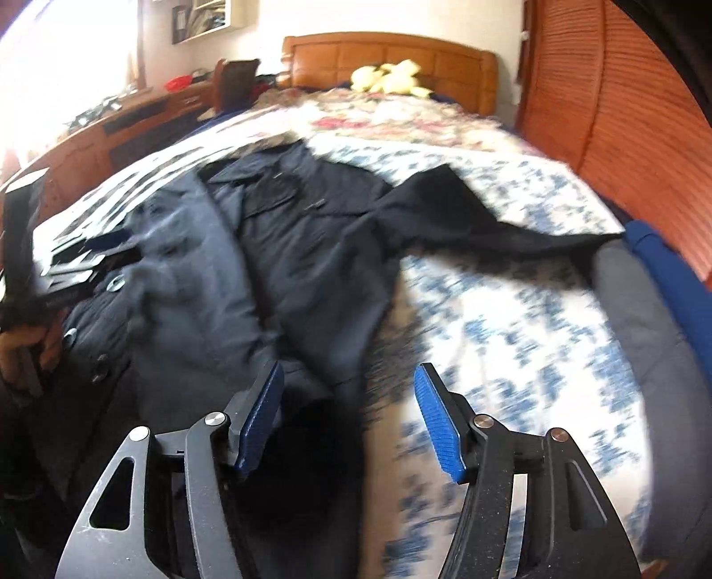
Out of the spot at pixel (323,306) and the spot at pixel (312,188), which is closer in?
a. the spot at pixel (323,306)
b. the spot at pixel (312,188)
a.
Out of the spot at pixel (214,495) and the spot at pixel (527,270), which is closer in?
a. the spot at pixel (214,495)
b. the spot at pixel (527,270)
a.
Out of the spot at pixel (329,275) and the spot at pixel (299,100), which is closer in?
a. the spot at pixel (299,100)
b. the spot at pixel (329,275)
b.
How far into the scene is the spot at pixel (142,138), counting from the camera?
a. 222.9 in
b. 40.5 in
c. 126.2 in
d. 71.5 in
b.
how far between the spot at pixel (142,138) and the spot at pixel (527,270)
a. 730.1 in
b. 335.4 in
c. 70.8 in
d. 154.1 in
c.
